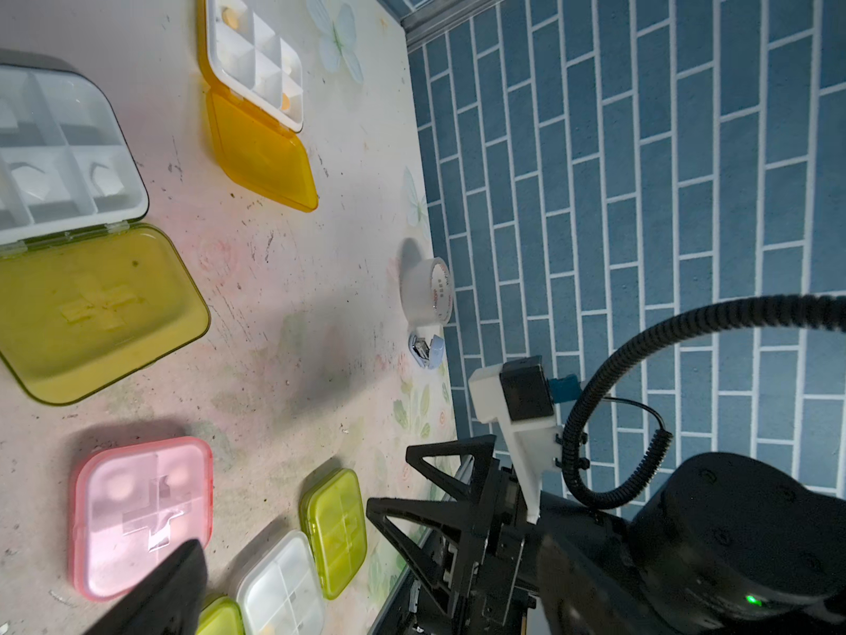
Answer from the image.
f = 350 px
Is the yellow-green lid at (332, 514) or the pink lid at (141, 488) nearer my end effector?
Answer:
pink lid
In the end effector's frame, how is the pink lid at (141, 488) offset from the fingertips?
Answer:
left by 127 mm; down by 68 mm; forward by 79 mm
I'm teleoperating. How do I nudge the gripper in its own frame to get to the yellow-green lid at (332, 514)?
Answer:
left by 36 mm; down by 195 mm; forward by 164 mm
